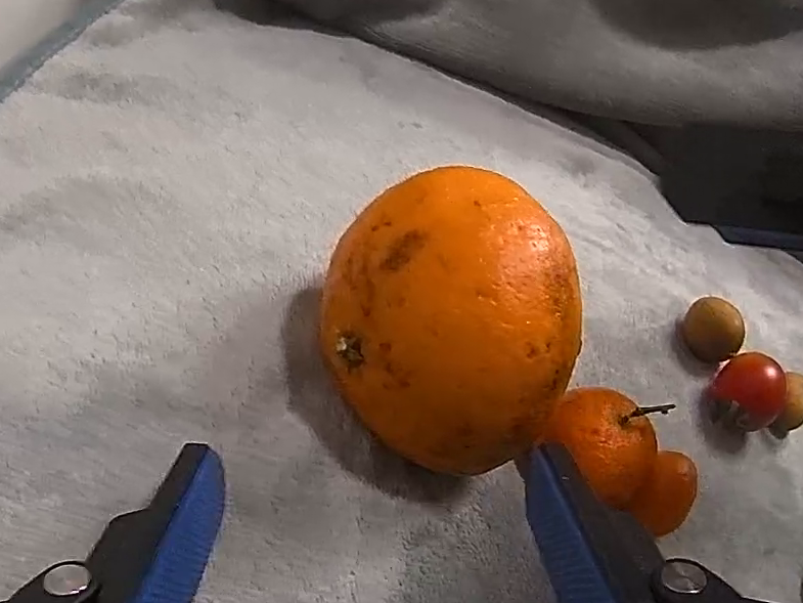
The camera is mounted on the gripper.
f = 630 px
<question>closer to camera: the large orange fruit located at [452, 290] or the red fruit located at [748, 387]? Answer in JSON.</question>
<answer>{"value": "large orange fruit"}</answer>
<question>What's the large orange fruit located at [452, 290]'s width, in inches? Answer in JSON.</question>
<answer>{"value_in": 2.4}</answer>
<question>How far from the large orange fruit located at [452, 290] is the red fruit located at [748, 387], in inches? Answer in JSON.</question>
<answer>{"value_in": 6.1}</answer>
